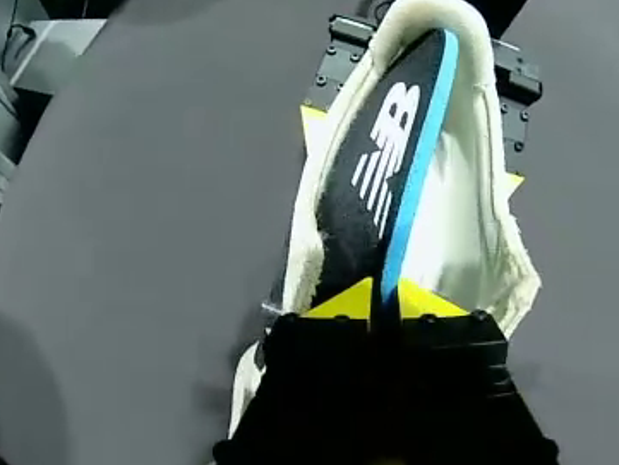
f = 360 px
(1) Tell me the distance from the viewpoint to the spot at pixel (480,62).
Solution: Roughly 11.4cm
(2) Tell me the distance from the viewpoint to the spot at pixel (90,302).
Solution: Roughly 21.1cm
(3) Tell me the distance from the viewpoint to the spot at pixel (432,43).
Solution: Roughly 11.0cm
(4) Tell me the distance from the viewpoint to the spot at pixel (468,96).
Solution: Roughly 12.7cm
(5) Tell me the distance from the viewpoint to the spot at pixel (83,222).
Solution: Roughly 22.9cm
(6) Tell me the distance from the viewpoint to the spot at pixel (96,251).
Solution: Roughly 22.1cm
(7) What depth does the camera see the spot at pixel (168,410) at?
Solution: Roughly 18.8cm
